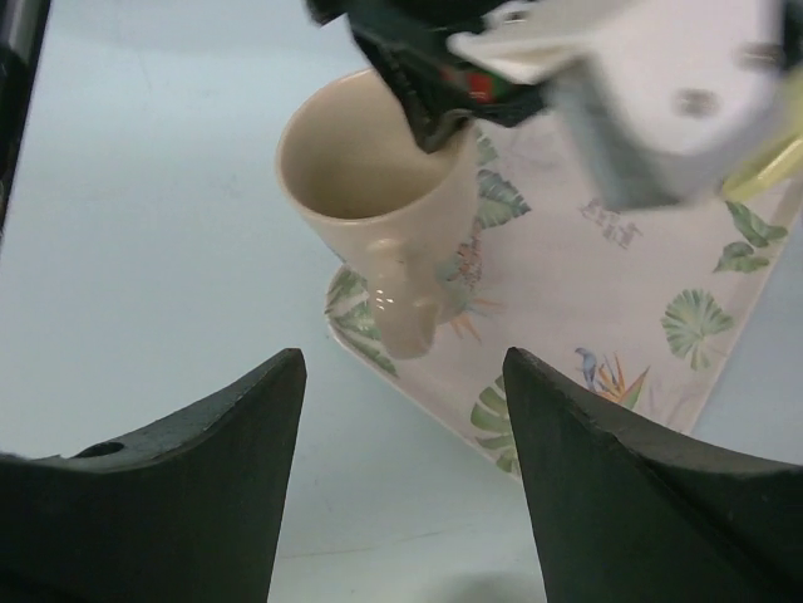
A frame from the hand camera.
Q1. Tell me whether the jaws would still fall short of the mug at (339, 151) once pushed 60 millimetres along their axis. Yes or no?
A1. yes

Q2. How far is the leaf-print tray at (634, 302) from the end effector fingertips? Give it in mm.
A2. roughly 341 millimetres

Q3. gripper has to go left to reach the mug at (339, 151)? Yes or no?
A3. yes

